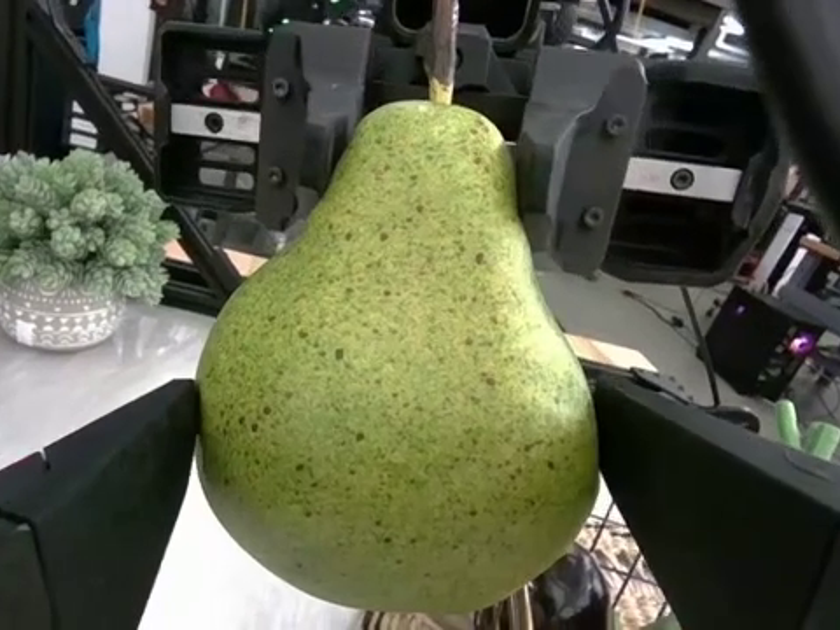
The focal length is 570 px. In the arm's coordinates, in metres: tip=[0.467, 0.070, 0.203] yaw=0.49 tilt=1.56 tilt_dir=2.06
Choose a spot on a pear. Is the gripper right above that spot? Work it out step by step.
Pear: at (398, 462)
Where the gripper would land: (407, 407)
Gap right in the image ~ -0.005 m
Gap up in the image ~ -0.024 m
Image right, in the arm's axes = (cos(yaw), sin(yaw)) = (cos(0.49), sin(0.49)) = (0.882, 0.471)
Image up, in the arm's axes = (-sin(yaw), cos(yaw)) = (-0.471, 0.882)
Move = gap right * image right + gap up * image up = -0.005 * (0.882, 0.471) + (-0.024) * (-0.471, 0.882) = (0.007, -0.024) m
Goal = tip + move = (0.467, 0.070) + (0.007, -0.024) = (0.474, 0.046) m
Length of the move = sqrt(0.007**2 + (-0.024)**2) = 0.025 m
Lined up (within 0.02 m)? 0.025 >= 0.02, so no
